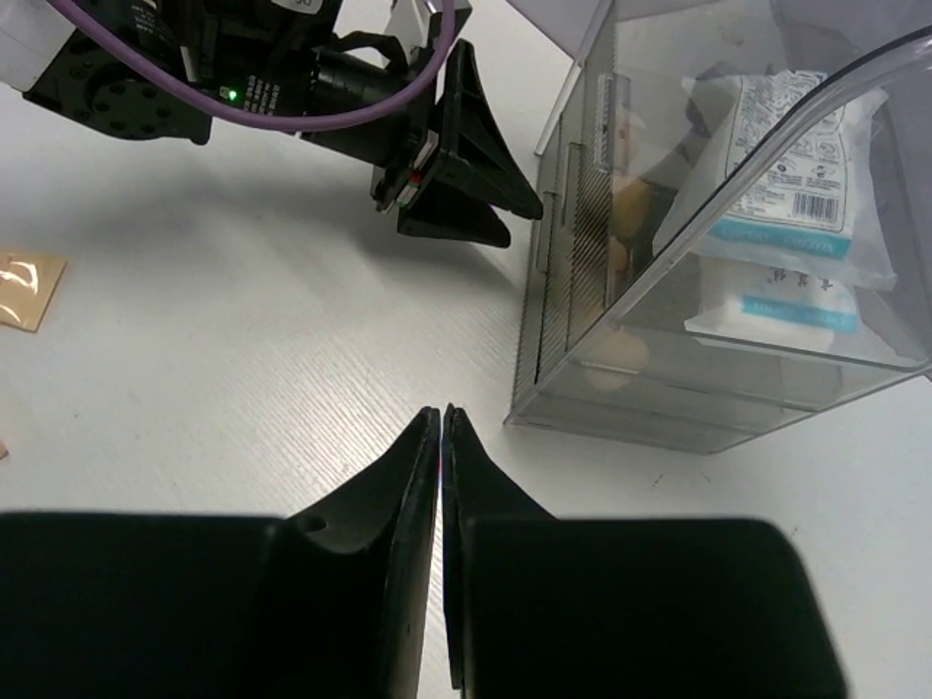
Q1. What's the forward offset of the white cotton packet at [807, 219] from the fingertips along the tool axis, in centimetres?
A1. 13.3 centimetres

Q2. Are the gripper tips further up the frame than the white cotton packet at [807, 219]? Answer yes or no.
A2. No

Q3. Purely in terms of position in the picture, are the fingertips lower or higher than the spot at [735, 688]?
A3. Higher

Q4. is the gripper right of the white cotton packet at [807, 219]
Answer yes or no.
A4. No

